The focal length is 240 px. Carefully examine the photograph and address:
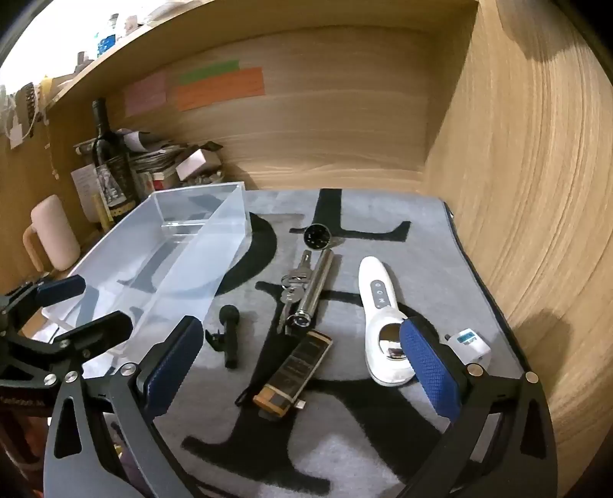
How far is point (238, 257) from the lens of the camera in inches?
11.49

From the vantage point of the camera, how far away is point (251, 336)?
19.6cm

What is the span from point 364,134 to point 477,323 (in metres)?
0.380

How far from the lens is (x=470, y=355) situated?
0.117m

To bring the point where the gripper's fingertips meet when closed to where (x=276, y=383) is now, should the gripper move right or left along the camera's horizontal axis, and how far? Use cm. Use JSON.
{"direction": "left", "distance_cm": 1.9}

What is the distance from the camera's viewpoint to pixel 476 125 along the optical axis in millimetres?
198

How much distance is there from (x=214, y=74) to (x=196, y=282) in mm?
431

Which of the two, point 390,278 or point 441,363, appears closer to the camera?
point 441,363

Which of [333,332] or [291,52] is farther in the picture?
[291,52]

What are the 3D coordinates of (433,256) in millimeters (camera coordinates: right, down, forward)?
(167, 4, 266)

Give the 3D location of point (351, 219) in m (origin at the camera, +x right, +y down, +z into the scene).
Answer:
(0.074, -0.050, 0.348)

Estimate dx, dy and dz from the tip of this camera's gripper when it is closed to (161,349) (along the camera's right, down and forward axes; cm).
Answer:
(-5.2, -0.2, -6.0)

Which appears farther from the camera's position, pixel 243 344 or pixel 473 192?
pixel 473 192

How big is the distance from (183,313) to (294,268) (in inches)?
5.32

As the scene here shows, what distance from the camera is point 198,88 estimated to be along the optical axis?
37.4cm

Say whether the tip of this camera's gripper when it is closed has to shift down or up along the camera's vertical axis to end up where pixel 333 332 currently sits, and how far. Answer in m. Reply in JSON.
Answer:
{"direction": "down", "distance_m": 0.033}

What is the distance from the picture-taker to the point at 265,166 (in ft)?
1.548

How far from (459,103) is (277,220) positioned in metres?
0.332

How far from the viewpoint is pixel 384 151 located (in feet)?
1.367

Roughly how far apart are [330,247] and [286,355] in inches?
6.18

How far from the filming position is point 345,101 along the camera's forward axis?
0.371 meters

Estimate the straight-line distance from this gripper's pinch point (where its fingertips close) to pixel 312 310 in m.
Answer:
0.080

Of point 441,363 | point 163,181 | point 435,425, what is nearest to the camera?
point 441,363

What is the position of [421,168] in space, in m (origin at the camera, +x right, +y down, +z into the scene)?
(0.245, -0.173, 0.416)

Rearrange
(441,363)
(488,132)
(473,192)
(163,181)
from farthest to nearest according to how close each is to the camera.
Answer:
(163,181) → (473,192) → (488,132) → (441,363)

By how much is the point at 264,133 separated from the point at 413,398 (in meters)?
0.484

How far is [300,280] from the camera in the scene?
0.248m
